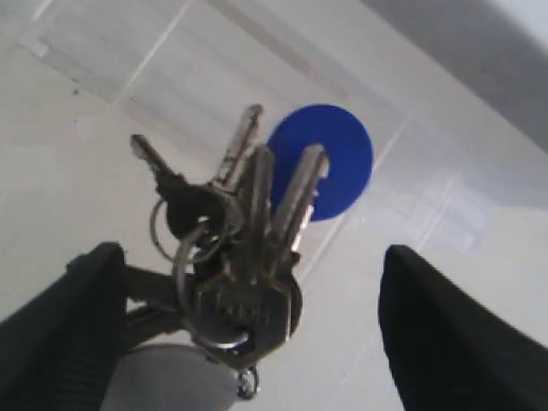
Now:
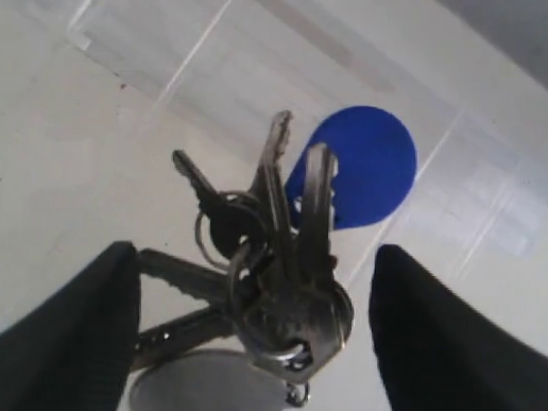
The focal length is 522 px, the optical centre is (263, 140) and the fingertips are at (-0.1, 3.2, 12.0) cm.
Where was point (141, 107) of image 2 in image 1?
[99, 112]
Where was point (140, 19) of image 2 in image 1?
[98, 25]
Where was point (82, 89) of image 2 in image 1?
[38, 95]
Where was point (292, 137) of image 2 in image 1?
[259, 131]
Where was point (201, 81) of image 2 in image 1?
[162, 87]
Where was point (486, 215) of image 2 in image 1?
[433, 212]
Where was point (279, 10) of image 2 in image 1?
[236, 16]
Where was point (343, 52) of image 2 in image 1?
[301, 61]
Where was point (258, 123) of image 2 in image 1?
[222, 129]
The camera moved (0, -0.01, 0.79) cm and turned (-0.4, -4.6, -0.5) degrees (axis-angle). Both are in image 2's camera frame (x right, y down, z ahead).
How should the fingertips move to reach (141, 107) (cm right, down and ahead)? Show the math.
In image 1: (99, 112)
Lens distortion: small
With the camera's turn undone = (99, 112) rotated by (0.4, 4.6, 0.5) degrees = (144, 108)
Disparity in x = 144 - 141 = 3 px, too small to triangulate
Estimated depth ~ 27.2 cm
Right of the camera = (x - centre x) * depth / focal length = (141 - 263) * 27.2 / 522 = -6.4 cm
Down from the camera = (y - centre y) * depth / focal length = (107 - 140) * 27.2 / 522 = -1.7 cm
Offset = (right, down, depth) - fingertips = (-6.4, -1.7, 27.2) - (-0.1, 3.2, 12.0) = (-6.3, -4.9, 15.2) cm
Would closing now pinch that exact spot? no
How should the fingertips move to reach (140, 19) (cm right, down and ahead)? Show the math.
In image 1: (98, 25)
Lens distortion: small
With the camera's turn undone = (98, 25) rotated by (0.4, 4.6, 0.5) degrees = (144, 22)
Disparity in x = 144 - 140 = 4 px, too small to triangulate
Estimated depth ~ 27.4 cm
Right of the camera = (x - centre x) * depth / focal length = (140 - 263) * 27.4 / 522 = -6.5 cm
Down from the camera = (y - centre y) * depth / focal length = (19 - 140) * 27.4 / 522 = -6.4 cm
Offset = (right, down, depth) - fingertips = (-6.5, -6.4, 27.4) - (-0.1, 3.2, 12.0) = (-6.4, -9.6, 15.4) cm
Would closing now pinch that exact spot? no
